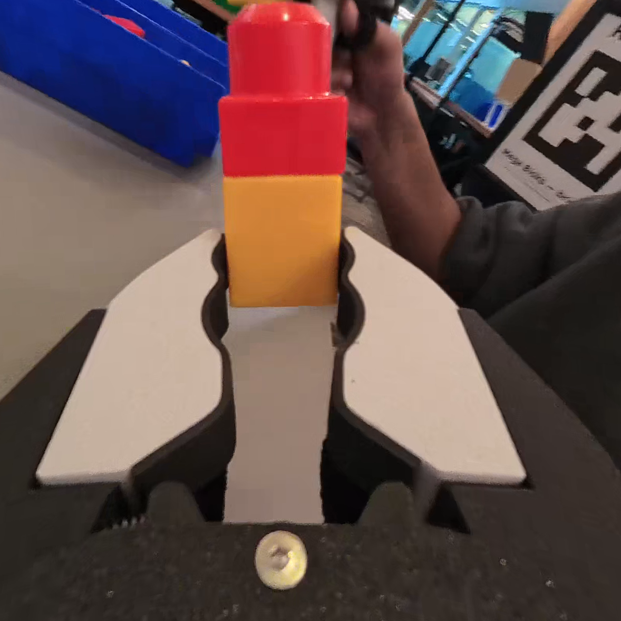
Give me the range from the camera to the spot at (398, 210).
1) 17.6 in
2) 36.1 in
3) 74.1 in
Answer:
1)
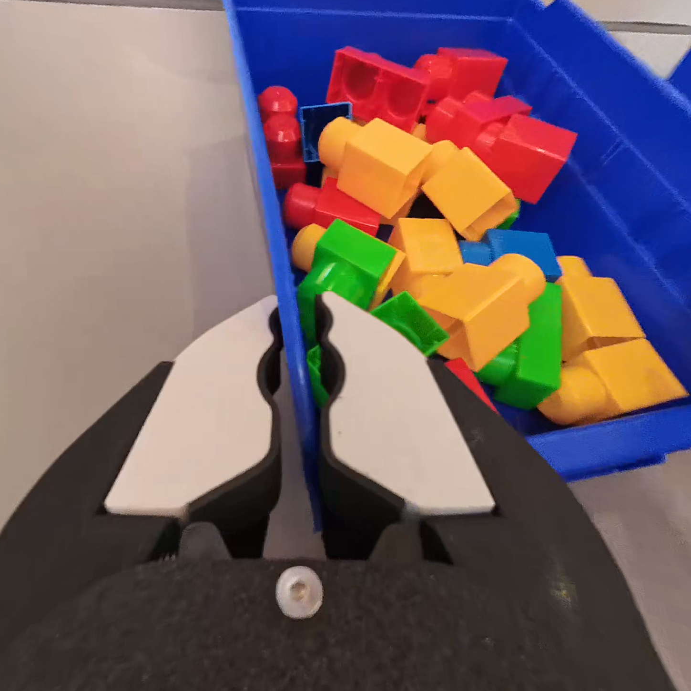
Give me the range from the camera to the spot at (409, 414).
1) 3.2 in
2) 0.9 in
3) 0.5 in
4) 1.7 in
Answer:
1)
